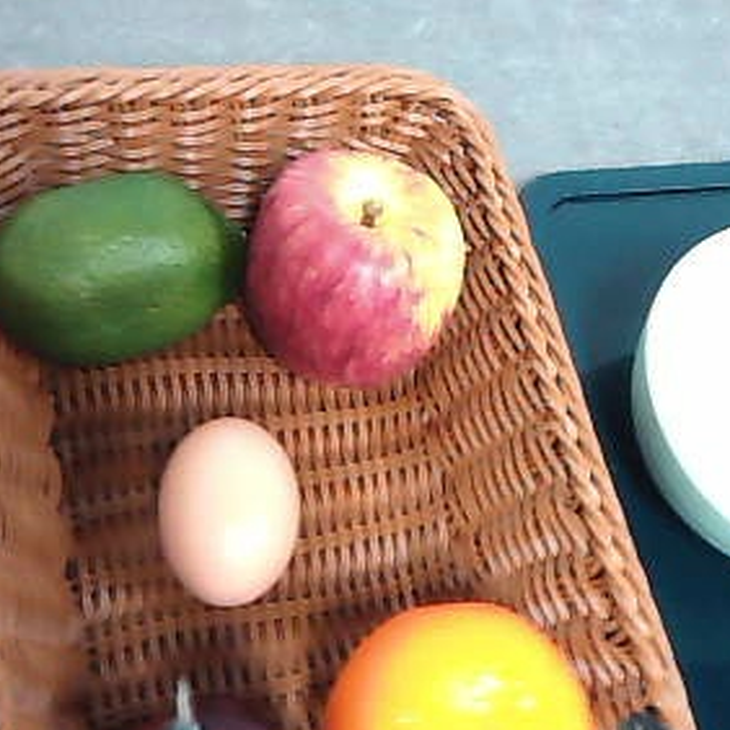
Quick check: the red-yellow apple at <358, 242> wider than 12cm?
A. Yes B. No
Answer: B
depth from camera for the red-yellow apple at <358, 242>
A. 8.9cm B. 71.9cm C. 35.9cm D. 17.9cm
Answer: C
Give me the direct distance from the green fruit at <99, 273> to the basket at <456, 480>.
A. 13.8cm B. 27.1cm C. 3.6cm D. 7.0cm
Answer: A
